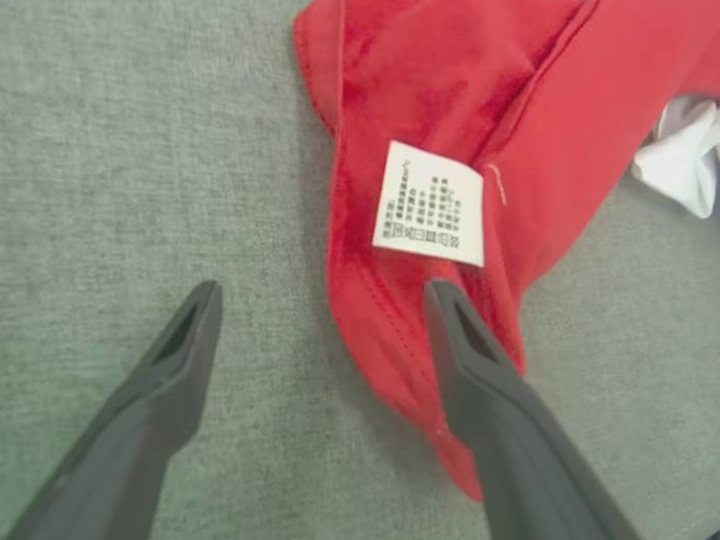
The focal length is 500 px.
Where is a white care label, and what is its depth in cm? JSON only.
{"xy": [428, 212], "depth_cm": 12.4}
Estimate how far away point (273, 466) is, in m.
0.119
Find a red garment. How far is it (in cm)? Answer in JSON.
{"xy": [502, 45], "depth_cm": 14.7}
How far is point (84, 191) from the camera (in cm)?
11.2
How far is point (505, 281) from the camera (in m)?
0.138
